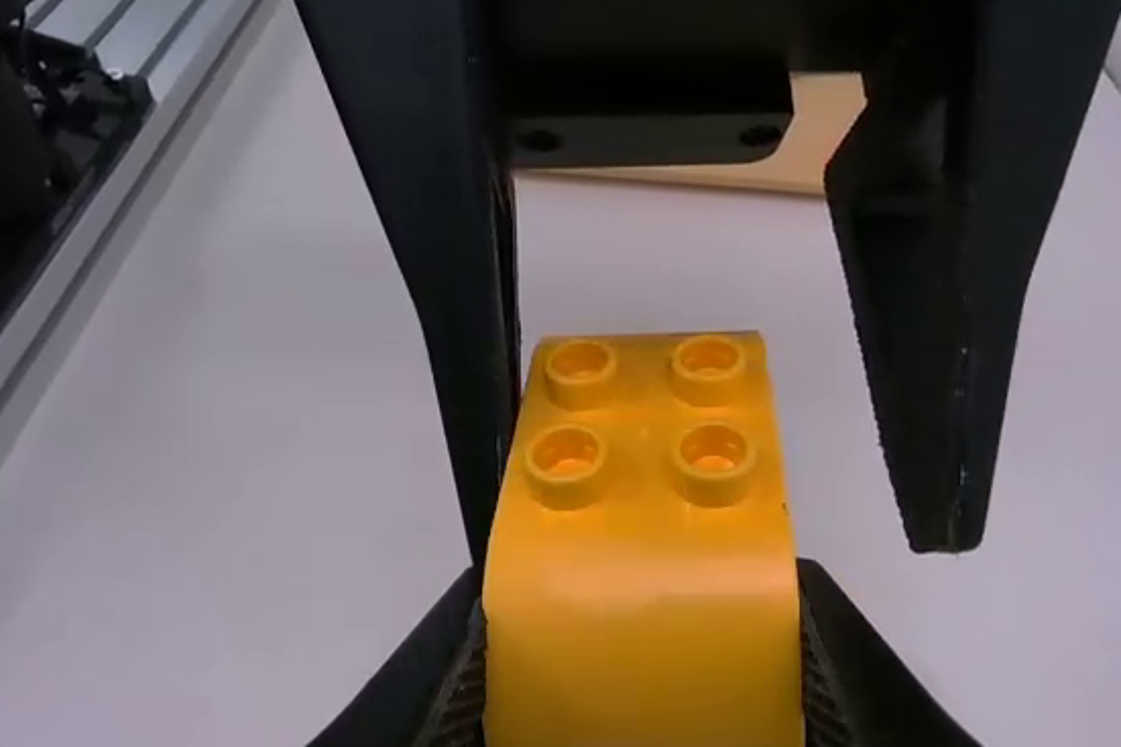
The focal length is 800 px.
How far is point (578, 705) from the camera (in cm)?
7.6
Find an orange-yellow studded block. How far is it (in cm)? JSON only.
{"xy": [641, 654], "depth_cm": 7.6}
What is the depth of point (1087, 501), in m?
0.373
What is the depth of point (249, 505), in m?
0.328
